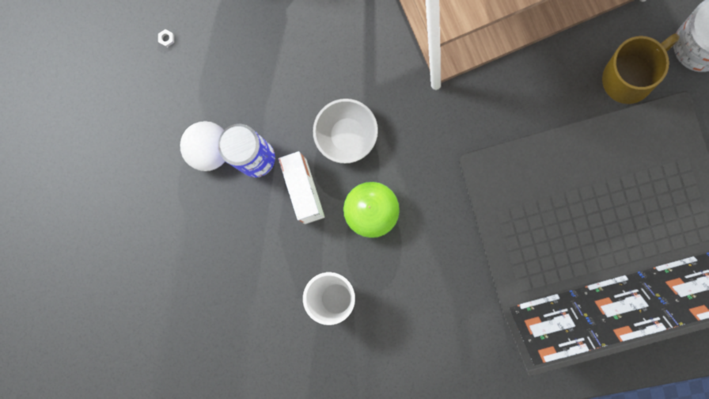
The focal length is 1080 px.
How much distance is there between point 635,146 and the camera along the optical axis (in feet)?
4.70

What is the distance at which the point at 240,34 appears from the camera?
1504 millimetres

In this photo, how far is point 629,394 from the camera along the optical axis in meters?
2.12

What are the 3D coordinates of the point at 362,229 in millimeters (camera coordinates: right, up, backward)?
(10, -39, -1407)

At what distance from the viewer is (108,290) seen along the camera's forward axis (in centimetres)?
148.4

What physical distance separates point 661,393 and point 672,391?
23mm

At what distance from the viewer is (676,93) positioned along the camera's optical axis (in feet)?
4.71

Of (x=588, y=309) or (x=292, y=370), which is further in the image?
(x=292, y=370)

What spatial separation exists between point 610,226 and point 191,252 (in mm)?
567

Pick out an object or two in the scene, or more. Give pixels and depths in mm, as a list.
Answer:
- bowl (345, 131): 1474 mm
- mug (637, 68): 1449 mm
- box (301, 188): 1400 mm
- ball (202, 146): 1425 mm

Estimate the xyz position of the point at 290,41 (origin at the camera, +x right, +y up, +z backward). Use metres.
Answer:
(-0.089, 0.220, -1.497)

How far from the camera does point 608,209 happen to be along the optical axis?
142.6 centimetres

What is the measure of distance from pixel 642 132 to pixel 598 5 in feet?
0.60

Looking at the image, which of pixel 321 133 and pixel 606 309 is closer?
pixel 606 309

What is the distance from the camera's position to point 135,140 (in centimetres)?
150.2

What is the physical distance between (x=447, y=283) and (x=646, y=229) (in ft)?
0.89

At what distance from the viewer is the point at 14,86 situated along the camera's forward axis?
5.000 ft
